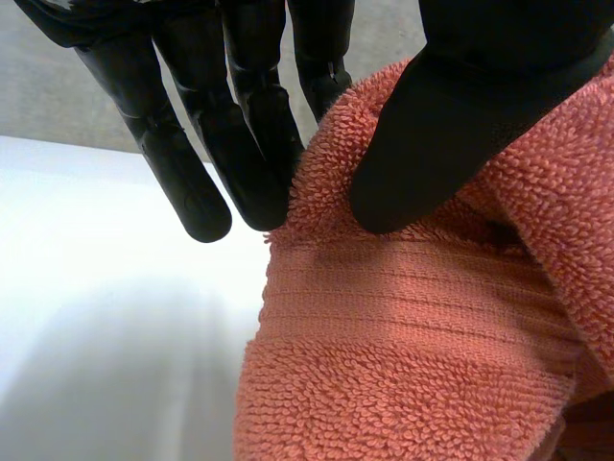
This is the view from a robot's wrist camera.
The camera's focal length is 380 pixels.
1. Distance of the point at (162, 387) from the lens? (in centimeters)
19.5 cm
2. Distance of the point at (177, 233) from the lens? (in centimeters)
36.2 cm
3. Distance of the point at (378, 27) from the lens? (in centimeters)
63.0 cm
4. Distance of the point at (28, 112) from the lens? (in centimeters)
56.8 cm
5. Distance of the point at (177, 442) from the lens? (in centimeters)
16.9 cm
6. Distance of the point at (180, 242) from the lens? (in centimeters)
34.9 cm
